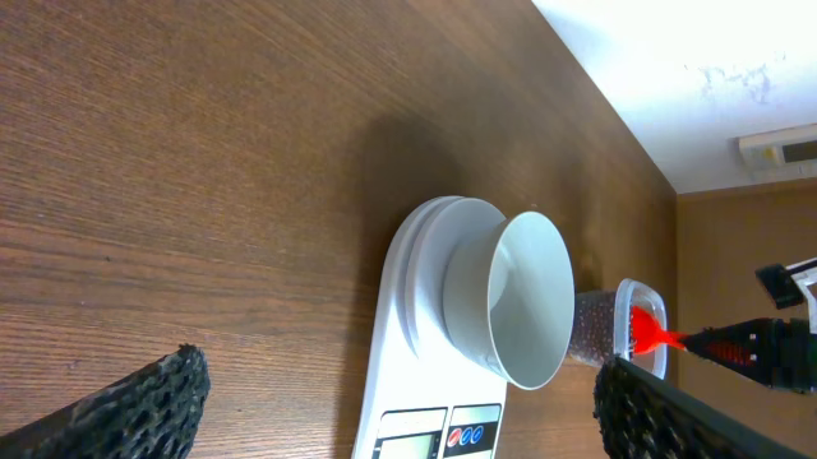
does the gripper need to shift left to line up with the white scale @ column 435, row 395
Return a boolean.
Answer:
False
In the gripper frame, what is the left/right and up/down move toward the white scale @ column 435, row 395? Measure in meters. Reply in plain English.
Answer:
In the tool frame, pointing the fingers straight at the white scale @ column 435, row 395 calls for a shift of 0.02 meters right and 0.17 meters down.
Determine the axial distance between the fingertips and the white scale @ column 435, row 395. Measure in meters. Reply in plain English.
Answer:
Counting only the direction the gripper points, the white scale @ column 435, row 395 is ahead of the jaw tips by 0.14 meters.
